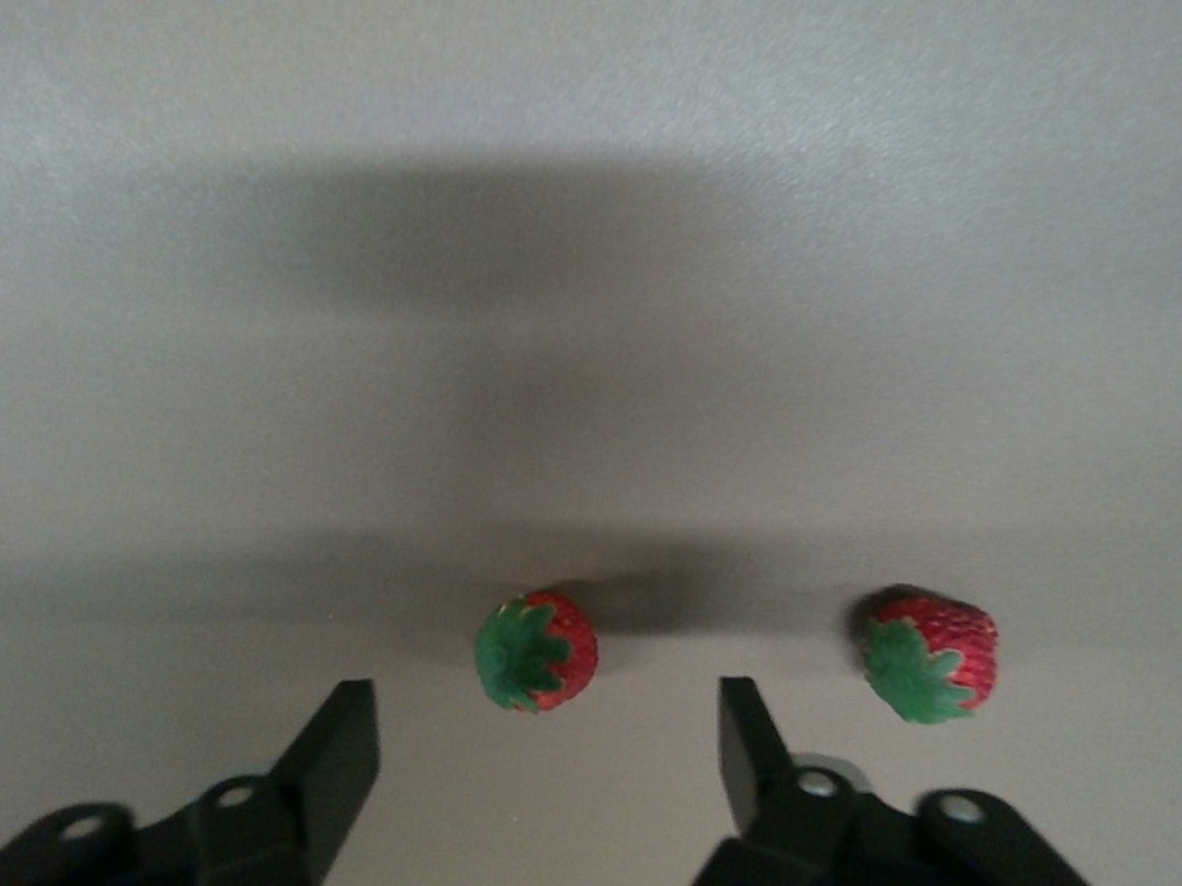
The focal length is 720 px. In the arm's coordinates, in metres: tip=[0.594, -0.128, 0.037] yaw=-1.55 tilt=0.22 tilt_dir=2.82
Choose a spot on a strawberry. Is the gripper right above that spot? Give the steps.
Strawberry: pixel (536, 645)
Where the gripper would land: (560, 642)
Error right in the image ≈ -0.006 m
Error up in the image ≈ 0.000 m
Image right, in the arm's axes = (cos(yaw), sin(yaw)) = (cos(-1.55), sin(-1.55)) = (0.021, -1.000)
Image up, in the arm's axes = (-sin(yaw), cos(yaw)) = (1.000, 0.021)
Move = error right × image right + error up × image up = -0.006 × (0.021, -1.000) + 0.000 × (1.000, 0.021) = (0.000, 0.006) m
New position = tip + move = (0.594, -0.128) + (0.000, 0.006) = (0.594, -0.122) m
Length of the move = √(0.000² + 0.006²) = 0.006 m
Lined up (within 0.02 m)? 0.006 < 0.02, so yes
